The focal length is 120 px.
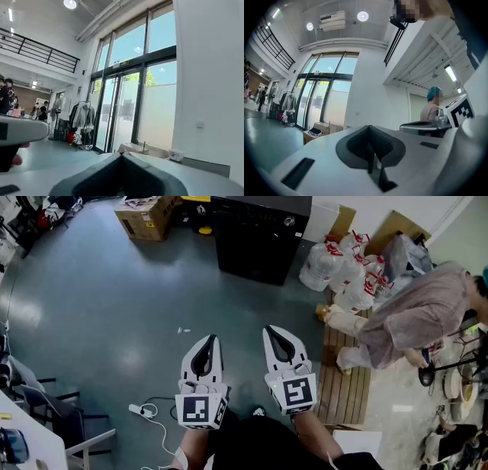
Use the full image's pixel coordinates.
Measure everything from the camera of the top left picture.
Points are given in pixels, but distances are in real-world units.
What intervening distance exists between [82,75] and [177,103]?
13.046ft

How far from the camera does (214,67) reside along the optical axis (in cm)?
133.7

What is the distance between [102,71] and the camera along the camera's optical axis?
4.07 metres

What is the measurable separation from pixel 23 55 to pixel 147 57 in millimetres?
4365

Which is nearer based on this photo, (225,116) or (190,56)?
(225,116)

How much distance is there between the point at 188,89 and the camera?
157.7 cm

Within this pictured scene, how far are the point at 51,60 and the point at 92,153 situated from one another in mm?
3877

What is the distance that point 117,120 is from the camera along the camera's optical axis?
9.918 feet

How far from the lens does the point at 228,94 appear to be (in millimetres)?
1158

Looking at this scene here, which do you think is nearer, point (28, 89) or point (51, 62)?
point (51, 62)

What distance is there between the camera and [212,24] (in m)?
1.39

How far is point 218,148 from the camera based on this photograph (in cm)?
111.3

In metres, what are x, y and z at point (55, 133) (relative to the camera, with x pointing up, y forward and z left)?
(-1.284, 3.813, 2.445)

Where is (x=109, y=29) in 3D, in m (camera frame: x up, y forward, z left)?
(2.733, 4.232, 0.500)

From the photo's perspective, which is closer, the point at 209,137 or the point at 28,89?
the point at 209,137

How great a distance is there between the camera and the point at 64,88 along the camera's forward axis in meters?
5.89

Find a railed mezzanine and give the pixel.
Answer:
(16, 42)

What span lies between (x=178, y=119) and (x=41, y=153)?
2978mm
